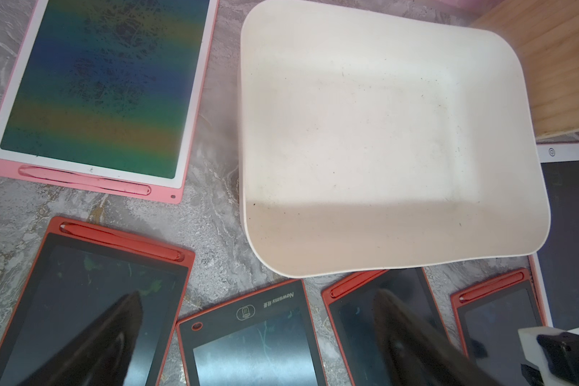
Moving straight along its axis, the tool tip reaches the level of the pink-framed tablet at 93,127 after 18.5 centimeters.
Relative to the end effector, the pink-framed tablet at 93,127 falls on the left.
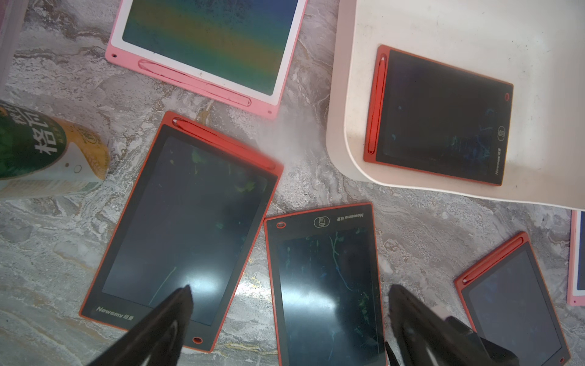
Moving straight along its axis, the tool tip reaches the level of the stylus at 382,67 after 23.7 centimeters.
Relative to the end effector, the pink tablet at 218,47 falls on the left.
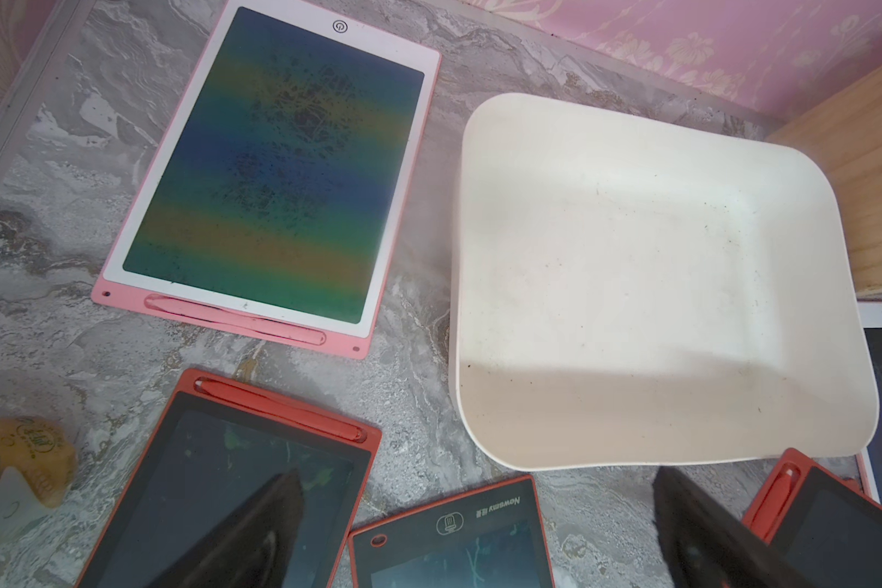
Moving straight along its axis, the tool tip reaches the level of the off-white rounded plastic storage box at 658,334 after 22.9 centimeters.
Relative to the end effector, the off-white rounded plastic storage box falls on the right.
